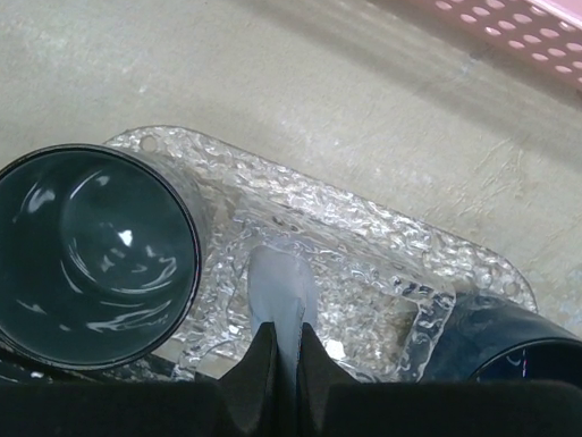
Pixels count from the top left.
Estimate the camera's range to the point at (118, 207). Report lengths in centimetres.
26.4 centimetres
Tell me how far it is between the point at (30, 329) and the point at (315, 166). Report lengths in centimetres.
16.4 centimetres
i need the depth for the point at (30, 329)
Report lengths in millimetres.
202 millimetres
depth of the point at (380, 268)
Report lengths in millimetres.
293 millimetres
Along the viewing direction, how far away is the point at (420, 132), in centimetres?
28.4 centimetres
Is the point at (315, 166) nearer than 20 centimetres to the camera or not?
No
